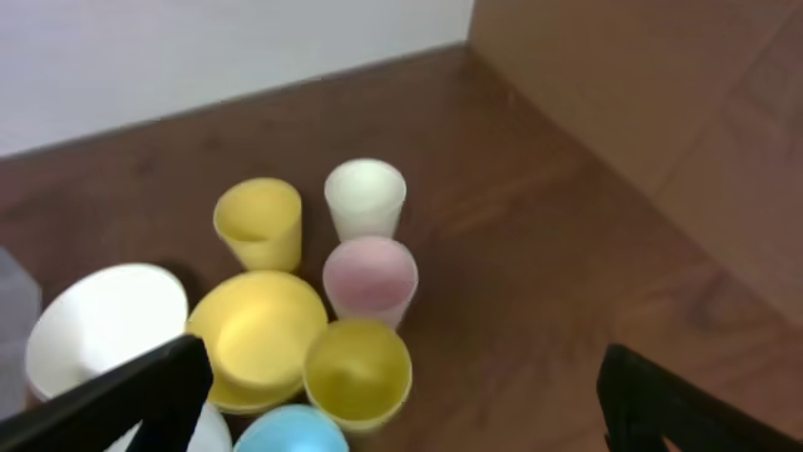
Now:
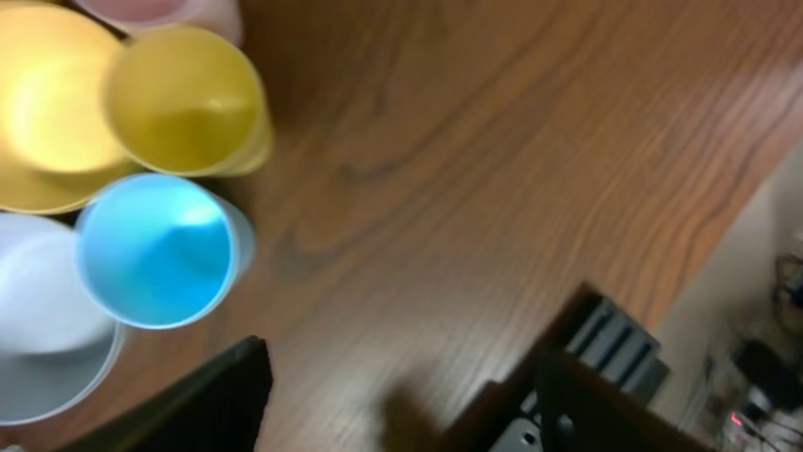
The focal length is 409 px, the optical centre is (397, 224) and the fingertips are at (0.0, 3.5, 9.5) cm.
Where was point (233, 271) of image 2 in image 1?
out of view
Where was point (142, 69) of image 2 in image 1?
[334, 340]
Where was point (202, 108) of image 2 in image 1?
[345, 370]
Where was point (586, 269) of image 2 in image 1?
out of view
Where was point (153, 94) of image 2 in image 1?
[332, 354]
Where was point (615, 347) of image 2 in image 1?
out of view
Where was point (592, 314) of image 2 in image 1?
out of view
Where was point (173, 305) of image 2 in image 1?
out of view
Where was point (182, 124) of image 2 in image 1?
[333, 378]
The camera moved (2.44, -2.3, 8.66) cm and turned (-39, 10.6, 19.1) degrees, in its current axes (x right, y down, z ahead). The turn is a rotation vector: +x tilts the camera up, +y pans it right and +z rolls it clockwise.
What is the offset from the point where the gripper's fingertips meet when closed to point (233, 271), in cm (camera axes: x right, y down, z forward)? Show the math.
Same point in image 1: out of view, so can't triangulate
Estimated depth ≈ 20.4 cm
Right of the camera = (x − centre x) × depth / focal length = (233 − 397) × 20.4 / 409 = -8.2 cm
Down from the camera = (y − centre y) × depth / focal length = (271 − 224) × 20.4 / 409 = 2.3 cm
From the fingertips = (right, down, depth) − fingertips = (-8.2, 2.3, 20.4) − (0.0, 3.5, 9.5) = (-8.2, -1.2, 10.9) cm
Would the fingertips close on that exact spot? no
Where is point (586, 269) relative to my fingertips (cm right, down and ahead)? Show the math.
Same point in image 1: out of view, so can't triangulate
Estimated depth ≈ 31.2 cm
Right of the camera = (x − centre x) × depth / focal length = (586 − 397) × 31.2 / 409 = 14.4 cm
Down from the camera = (y − centre y) × depth / focal length = (269 − 224) × 31.2 / 409 = 3.4 cm
From the fingertips = (right, down, depth) − fingertips = (14.4, 3.4, 31.2) − (0.0, 3.5, 9.5) = (14.4, -0.1, 21.7) cm
Would the fingertips close on that exact spot? no
